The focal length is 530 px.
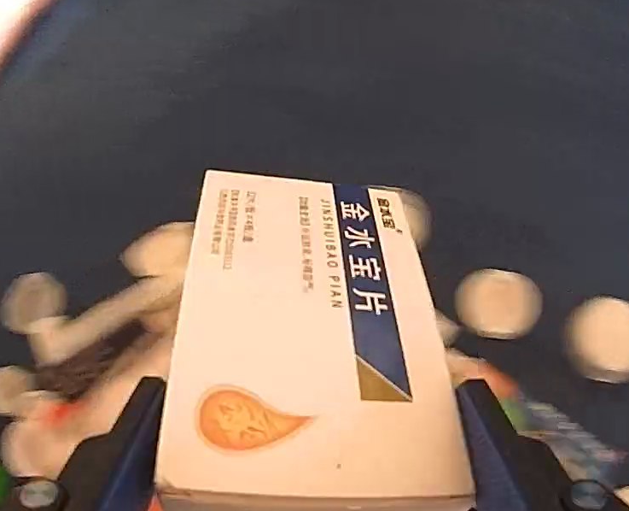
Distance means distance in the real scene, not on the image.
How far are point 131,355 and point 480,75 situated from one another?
255 mm

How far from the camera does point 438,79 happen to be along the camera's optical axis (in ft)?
1.002

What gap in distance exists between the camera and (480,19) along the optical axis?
1.061 feet

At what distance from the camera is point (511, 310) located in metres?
0.225

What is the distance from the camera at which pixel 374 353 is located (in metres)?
0.125

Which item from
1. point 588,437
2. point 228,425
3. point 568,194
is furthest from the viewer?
point 568,194

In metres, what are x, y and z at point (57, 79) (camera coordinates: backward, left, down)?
(-0.416, 0.232, -0.160)

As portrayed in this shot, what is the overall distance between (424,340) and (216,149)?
0.227m

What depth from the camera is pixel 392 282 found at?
0.143 m

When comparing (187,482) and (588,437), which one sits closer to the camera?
(187,482)

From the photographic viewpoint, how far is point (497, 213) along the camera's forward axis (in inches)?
9.96

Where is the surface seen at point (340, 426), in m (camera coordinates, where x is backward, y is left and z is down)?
(-0.110, -0.006, 0.037)

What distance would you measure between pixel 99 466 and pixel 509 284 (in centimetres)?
19.6

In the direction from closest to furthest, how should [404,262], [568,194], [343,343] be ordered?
[343,343], [404,262], [568,194]

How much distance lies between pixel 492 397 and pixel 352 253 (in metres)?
0.059

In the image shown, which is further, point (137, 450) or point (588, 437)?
point (588, 437)

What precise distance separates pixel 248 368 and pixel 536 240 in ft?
0.583

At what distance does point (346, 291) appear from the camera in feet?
0.456

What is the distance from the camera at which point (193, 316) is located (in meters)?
0.127

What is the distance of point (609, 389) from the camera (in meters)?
0.198

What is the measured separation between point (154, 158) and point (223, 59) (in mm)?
95

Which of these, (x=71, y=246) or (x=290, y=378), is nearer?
(x=290, y=378)

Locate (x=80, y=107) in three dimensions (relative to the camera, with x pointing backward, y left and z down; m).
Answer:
(-0.383, 0.189, -0.121)
